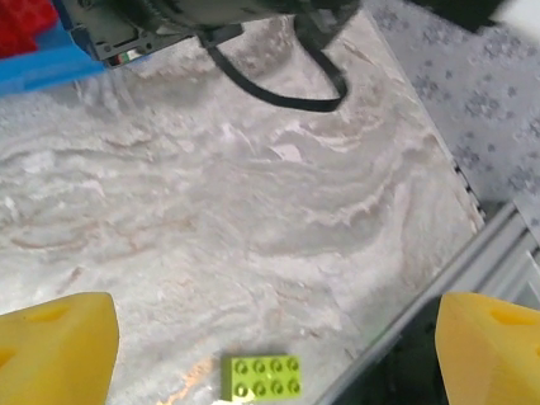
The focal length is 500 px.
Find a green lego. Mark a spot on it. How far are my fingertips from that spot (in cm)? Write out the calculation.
Where the fingertips would meet: at (276, 320), depth ≈ 9.3 cm
Green lego: at (264, 376), depth ≈ 39.4 cm
Forward = object depth - fingertip depth = 39.4 - 9.3 = 30.1 cm
Right of the fingertips ≈ -0.6 cm
Down from the fingertips ≈ 15.9 cm
Distance = √(forward² + right² + down²) = √(30.1² + (-0.6)² + 15.9²) = 34.0 cm
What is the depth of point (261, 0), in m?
0.16
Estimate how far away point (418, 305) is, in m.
0.53
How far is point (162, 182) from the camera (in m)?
0.43
